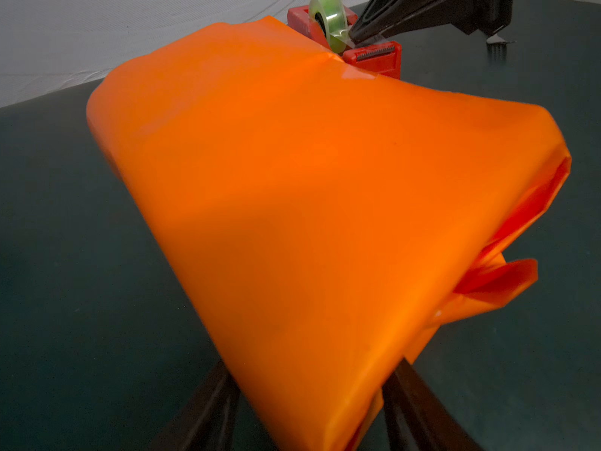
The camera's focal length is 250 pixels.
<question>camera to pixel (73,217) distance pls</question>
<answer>0.203 m</answer>
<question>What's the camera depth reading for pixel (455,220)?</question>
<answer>0.069 m</answer>
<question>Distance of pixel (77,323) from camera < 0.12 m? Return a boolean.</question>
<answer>false</answer>
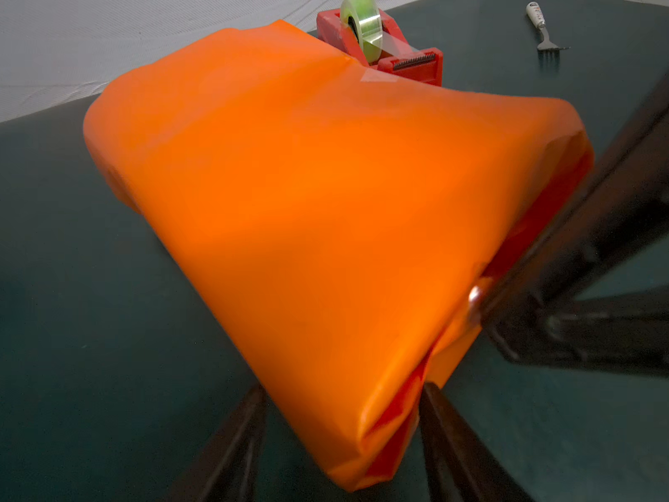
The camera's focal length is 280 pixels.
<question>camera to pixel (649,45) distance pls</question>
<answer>0.309 m</answer>
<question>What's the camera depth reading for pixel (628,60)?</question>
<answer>0.292 m</answer>
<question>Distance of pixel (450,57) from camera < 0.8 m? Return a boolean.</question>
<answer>true</answer>
